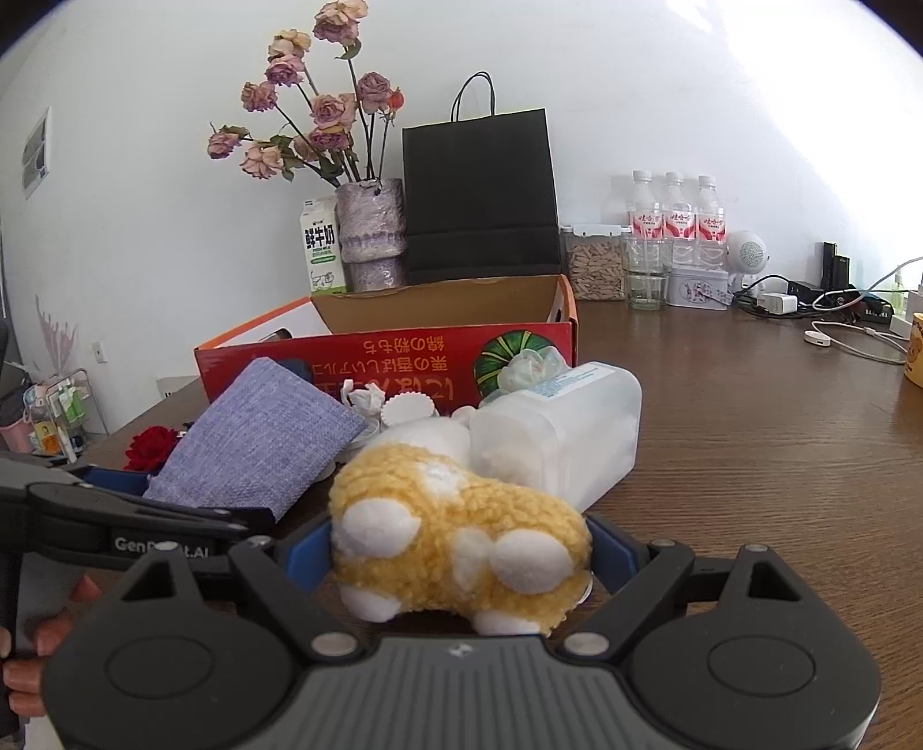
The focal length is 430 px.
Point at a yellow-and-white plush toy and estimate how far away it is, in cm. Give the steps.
Location: (424, 532)
Opposite edges: (332, 526), (586, 526)
Span in pixels = 586 - 332 = 254 px
Actual span ≈ 7.3 cm
Distance = focal length * actual span / span in pixels = 430 * 7.3 / 254 = 12.4 cm
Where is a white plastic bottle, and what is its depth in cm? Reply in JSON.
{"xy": [678, 209], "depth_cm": 61.6}
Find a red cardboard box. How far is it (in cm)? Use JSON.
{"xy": [443, 340], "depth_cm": 28.7}
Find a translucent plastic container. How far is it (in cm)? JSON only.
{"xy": [565, 436], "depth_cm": 17.2}
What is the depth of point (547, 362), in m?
0.240
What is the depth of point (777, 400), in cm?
29.1
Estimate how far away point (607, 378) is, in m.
0.198
